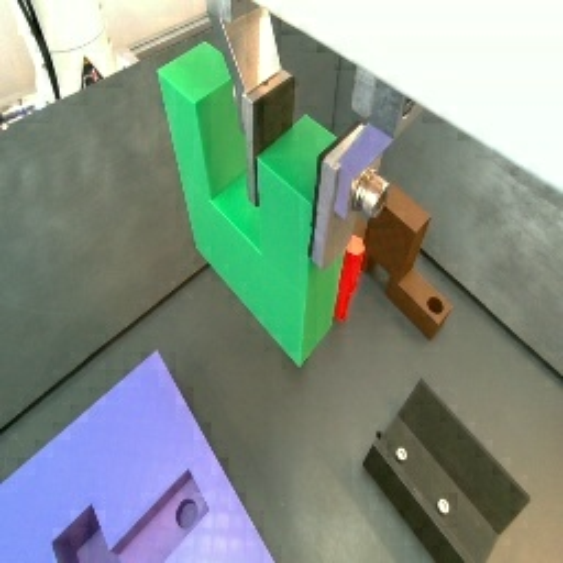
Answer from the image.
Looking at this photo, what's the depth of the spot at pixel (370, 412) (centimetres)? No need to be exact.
39 cm
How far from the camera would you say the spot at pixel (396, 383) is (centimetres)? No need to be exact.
40 cm
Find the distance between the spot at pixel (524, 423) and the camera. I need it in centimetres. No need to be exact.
38 cm
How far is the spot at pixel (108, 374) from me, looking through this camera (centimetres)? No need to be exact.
40 cm
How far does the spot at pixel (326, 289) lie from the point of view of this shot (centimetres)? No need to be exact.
18 cm
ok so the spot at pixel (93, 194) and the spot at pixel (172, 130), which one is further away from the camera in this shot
the spot at pixel (93, 194)
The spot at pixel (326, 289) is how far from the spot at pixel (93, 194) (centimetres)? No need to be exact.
33 cm
